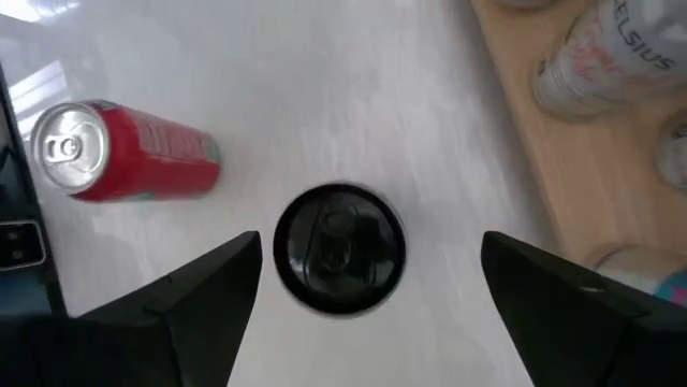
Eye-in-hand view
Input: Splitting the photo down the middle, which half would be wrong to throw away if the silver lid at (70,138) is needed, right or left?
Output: Left
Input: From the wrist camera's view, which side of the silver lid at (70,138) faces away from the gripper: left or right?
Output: Left
